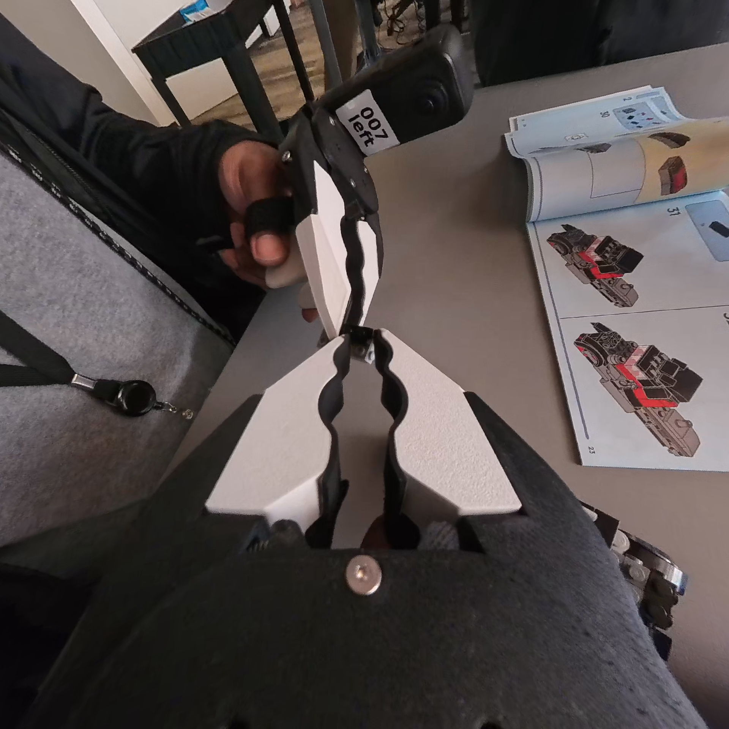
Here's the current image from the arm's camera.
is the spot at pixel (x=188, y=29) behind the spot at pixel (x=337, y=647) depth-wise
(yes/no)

Yes

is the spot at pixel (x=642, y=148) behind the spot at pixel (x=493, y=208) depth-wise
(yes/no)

No

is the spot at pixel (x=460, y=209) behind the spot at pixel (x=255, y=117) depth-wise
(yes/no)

No

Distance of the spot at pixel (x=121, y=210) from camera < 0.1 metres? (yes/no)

No

